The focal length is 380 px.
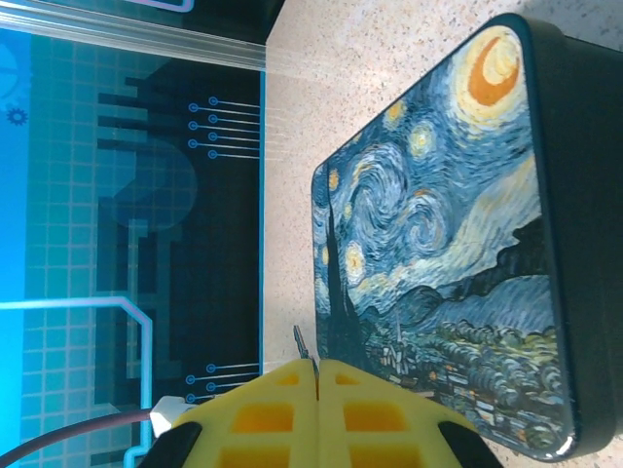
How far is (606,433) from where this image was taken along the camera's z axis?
93 mm

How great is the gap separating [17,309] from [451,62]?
0.778m

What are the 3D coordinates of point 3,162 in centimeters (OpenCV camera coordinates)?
(-53.1, -13.0, 64.7)

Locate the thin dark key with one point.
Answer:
(301, 344)

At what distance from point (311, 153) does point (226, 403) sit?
0.436 meters

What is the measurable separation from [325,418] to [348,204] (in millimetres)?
155

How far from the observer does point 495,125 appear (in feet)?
0.373

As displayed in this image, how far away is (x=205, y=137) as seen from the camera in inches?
30.10

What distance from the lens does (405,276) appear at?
6.21 inches

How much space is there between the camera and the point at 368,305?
0.186 m

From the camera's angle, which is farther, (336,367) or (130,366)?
(130,366)

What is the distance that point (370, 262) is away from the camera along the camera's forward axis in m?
0.186

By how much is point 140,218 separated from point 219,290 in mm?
203

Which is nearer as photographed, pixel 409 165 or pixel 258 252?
pixel 409 165

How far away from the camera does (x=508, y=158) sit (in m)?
0.110

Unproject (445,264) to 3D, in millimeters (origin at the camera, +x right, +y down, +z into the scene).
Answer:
(47, 9, 135)

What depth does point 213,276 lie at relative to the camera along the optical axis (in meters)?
0.763
